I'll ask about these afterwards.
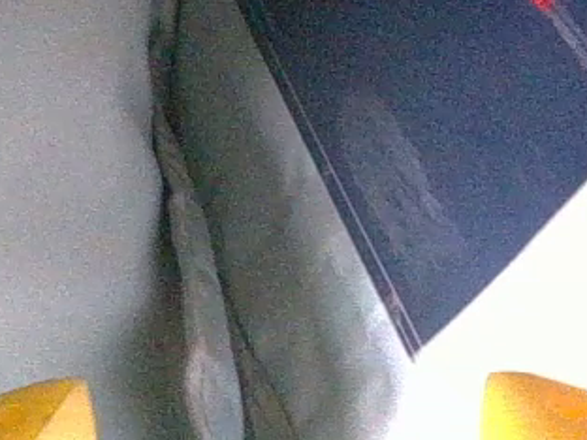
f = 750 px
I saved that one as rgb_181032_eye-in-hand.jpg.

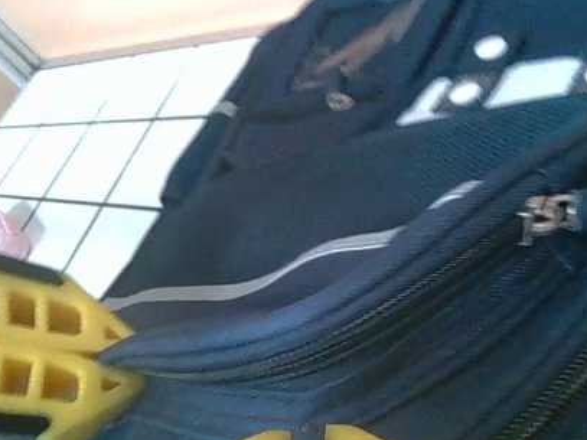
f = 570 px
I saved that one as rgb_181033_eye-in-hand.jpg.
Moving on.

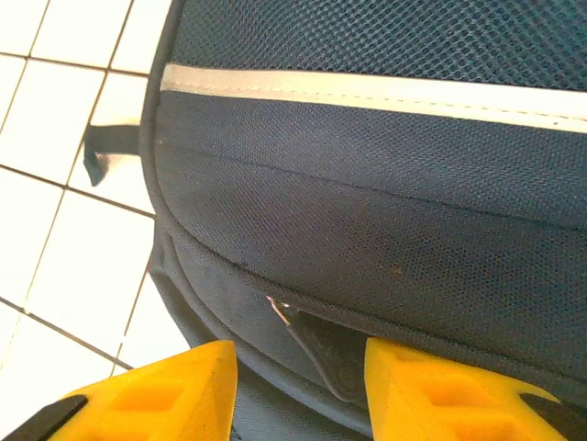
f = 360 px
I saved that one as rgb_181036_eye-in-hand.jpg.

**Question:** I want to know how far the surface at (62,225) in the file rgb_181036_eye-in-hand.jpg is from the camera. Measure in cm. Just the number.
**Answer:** 27.7

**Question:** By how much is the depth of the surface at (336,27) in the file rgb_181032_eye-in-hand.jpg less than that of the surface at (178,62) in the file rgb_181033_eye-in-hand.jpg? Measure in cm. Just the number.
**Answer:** 37.8

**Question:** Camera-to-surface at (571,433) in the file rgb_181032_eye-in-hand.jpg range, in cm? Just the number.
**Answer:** 7.6

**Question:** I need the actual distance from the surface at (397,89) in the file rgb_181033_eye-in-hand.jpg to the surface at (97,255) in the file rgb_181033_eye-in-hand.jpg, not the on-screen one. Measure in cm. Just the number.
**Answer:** 29.6

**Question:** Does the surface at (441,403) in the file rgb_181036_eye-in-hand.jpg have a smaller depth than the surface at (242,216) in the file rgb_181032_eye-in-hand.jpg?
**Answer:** Yes.

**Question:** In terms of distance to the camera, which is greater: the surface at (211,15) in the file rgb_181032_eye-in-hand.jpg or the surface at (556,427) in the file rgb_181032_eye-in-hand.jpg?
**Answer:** surface at (211,15) in the file rgb_181032_eye-in-hand.jpg

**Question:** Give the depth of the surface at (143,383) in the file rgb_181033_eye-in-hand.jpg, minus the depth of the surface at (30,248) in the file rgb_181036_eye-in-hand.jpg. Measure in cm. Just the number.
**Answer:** -11.7

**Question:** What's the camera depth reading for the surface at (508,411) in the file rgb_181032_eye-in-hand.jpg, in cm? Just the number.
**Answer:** 8.4

